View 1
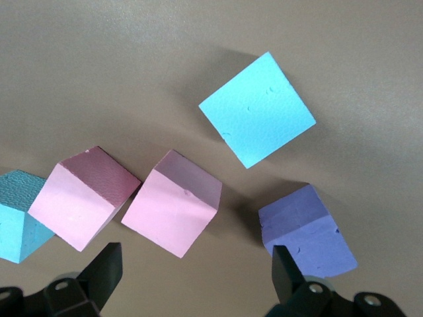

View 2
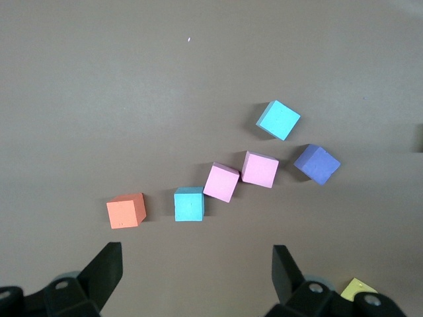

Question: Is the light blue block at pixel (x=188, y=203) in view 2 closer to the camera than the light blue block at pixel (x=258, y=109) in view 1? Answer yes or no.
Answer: No

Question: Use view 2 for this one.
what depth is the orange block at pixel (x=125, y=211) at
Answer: Approx. 0.548 m

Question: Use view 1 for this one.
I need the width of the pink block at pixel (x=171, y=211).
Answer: Approx. 0.061 m

